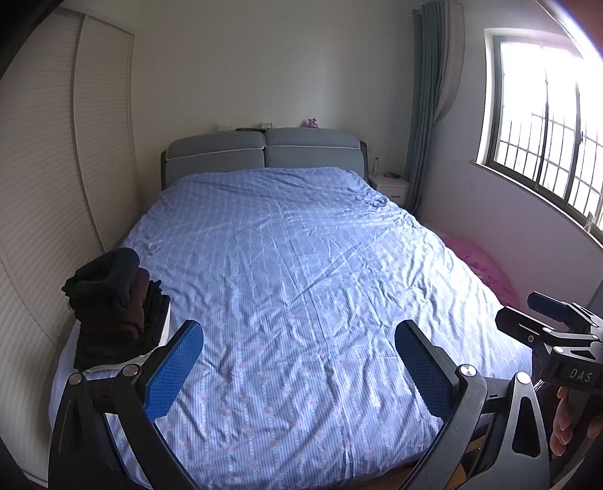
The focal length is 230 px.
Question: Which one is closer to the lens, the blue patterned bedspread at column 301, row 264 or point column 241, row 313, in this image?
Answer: Point column 241, row 313

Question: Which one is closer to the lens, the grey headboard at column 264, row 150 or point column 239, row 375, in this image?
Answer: Point column 239, row 375

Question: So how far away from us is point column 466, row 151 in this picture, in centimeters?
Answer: Around 145.0 centimeters

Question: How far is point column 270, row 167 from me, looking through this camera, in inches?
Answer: Around 71.7 inches

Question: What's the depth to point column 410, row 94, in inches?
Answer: Around 73.5 inches

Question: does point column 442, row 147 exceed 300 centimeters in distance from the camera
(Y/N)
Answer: N

